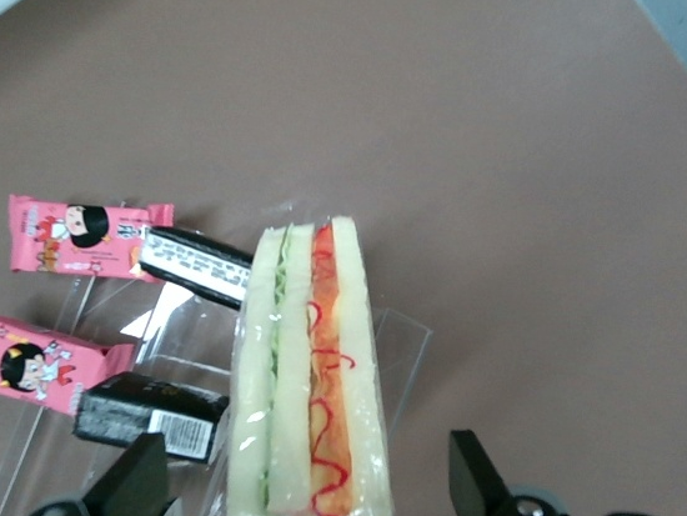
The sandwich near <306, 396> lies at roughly 17 centimeters from the camera.
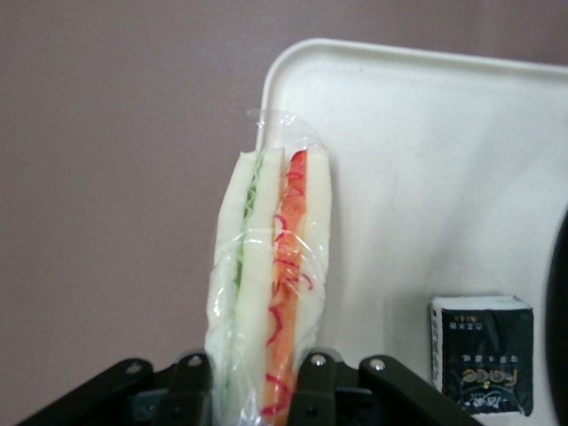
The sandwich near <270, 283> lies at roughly 13 centimeters from the camera.
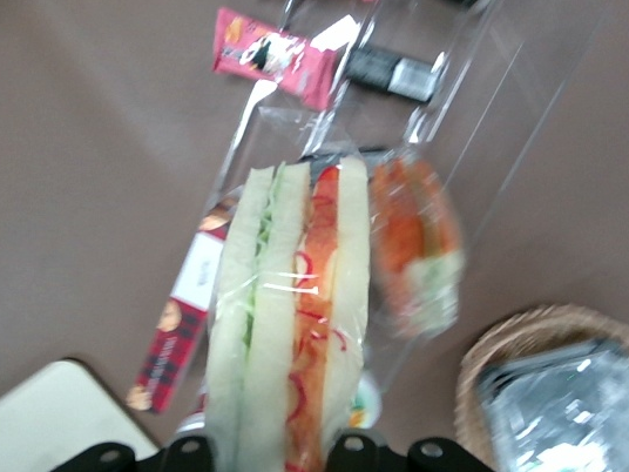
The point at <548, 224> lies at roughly 51 centimeters from the camera.
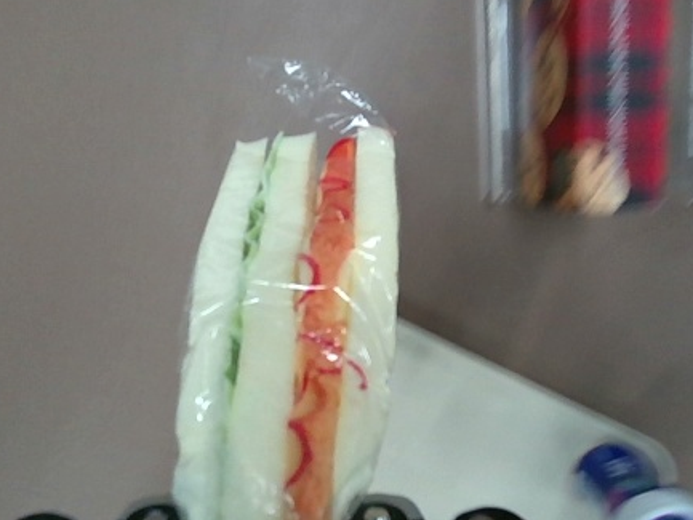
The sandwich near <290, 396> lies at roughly 13 centimeters from the camera.
